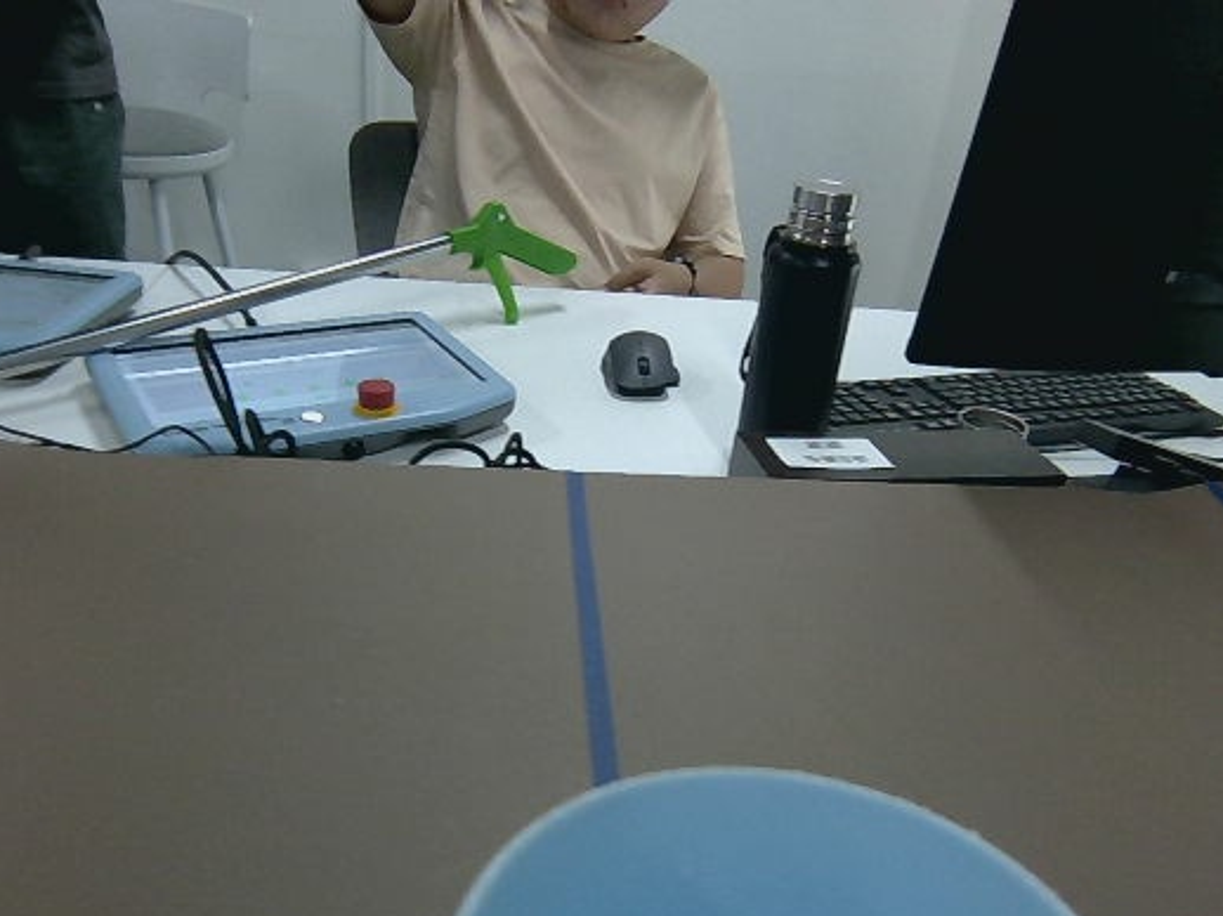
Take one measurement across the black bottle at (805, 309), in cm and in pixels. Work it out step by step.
Actual size ≈ 6.5 cm
Edges: (761, 301), (849, 318)
Size in pixels = √((849 − 761)² + (318 − 301)²) = 90 px
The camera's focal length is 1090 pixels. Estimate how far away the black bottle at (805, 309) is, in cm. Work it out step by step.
Distance = focal length × actual size / size in pixels = 1090 × 6.5 / 90 = 78.7 cm
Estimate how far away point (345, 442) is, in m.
0.81
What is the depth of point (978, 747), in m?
0.44
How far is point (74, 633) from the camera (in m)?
0.44
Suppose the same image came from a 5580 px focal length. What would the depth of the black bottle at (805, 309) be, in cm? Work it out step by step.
Distance = focal length × actual size / size in pixels = 5580 × 6.5 / 90 = 403.0 cm
